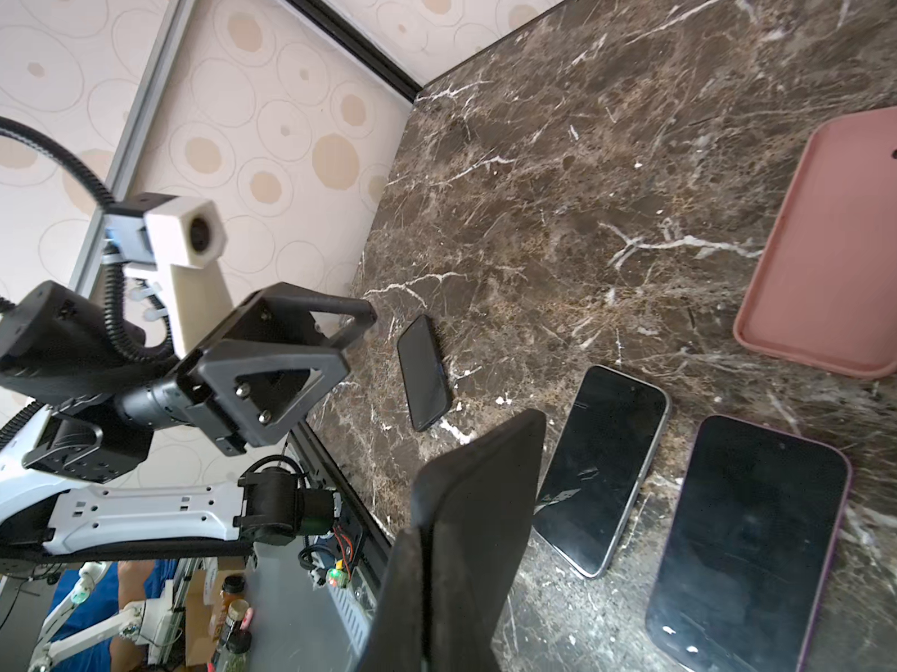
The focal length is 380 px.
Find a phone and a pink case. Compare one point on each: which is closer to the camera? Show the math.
Phone: at (617, 417), depth ≈ 29.9 cm
Pink case: at (865, 232), depth ≈ 22.2 cm
Compare the depths: 22.2 < 29.9
Closer to the camera: pink case
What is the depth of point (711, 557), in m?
0.232
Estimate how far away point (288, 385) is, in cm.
24.9
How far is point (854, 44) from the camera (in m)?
0.252
